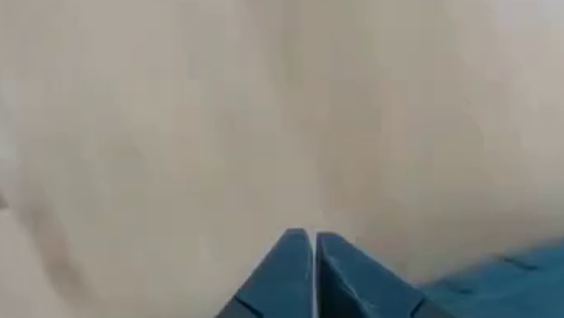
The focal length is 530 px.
the shelf located at (83, 116) or the spot at pixel (468, 206) nearer to camera
(A) the spot at pixel (468, 206)
(B) the shelf located at (83, 116)
Answer: B
Give me the range from the camera to the spot at pixel (375, 194).
(A) 167 millimeters
(B) 318 millimeters
(C) 607 millimeters
Answer: B
Please tell me the depth of the spot at pixel (194, 282) as seen from the camera.
(A) 658 millimeters
(B) 307 millimeters
(C) 143 millimeters
Answer: B
